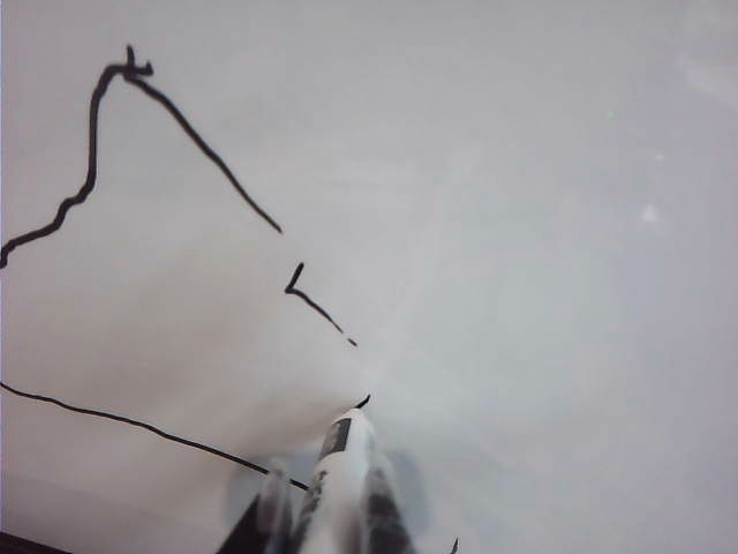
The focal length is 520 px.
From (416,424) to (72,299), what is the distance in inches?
5.37

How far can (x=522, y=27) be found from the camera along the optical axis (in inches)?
4.86

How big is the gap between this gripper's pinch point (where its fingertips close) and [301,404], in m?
0.101

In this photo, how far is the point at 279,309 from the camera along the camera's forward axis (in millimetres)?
177

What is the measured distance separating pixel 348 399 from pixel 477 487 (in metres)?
0.059

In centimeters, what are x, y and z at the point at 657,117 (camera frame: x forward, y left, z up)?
(12.5, -6.7, 3.8)

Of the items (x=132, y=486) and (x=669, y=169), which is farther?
(x=132, y=486)

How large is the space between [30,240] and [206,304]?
69 millimetres

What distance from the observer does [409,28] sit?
0.129 metres

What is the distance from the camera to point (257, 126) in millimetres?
149

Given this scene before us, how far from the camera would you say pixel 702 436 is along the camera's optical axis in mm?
164

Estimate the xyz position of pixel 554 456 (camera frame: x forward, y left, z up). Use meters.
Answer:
(0.181, -0.061, -0.062)

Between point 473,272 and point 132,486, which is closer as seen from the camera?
point 473,272

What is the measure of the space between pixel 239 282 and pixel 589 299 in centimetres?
11.0

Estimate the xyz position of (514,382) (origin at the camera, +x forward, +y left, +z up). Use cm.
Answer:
(17.0, -4.5, -3.5)

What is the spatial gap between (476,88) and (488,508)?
0.499 feet

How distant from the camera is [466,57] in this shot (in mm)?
129

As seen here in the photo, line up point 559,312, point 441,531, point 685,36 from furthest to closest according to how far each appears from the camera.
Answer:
point 441,531 > point 559,312 > point 685,36

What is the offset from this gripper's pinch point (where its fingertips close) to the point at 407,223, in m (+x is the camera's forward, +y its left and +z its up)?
(0.057, -0.018, 0.052)

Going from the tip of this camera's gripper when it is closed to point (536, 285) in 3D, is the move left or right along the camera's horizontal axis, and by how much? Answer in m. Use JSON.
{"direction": "right", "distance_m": 0.056}

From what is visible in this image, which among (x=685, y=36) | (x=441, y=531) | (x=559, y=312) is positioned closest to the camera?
(x=685, y=36)

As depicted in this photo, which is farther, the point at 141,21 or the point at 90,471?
the point at 90,471

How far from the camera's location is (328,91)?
14.0 cm

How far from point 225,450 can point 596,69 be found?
0.622 ft

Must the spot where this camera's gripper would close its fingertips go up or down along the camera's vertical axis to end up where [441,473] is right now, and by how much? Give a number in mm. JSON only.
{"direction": "down", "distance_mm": 37}

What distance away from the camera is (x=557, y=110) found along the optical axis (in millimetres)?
130

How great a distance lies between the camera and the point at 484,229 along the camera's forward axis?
0.148m
